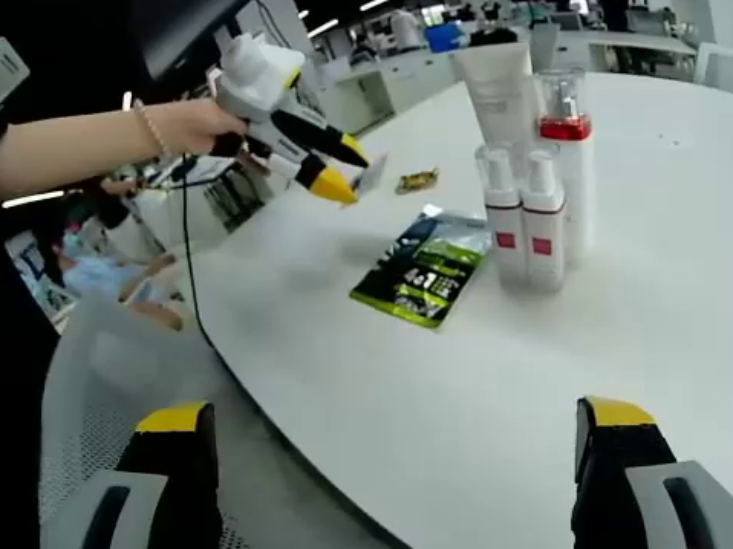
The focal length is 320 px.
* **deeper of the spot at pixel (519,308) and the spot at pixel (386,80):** the spot at pixel (386,80)
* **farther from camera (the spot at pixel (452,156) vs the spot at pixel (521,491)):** the spot at pixel (452,156)
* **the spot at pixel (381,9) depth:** 425.7 cm
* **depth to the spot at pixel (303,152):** 30.6 cm
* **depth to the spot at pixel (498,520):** 13.5 cm
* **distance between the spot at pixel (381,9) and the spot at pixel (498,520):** 627.8 cm
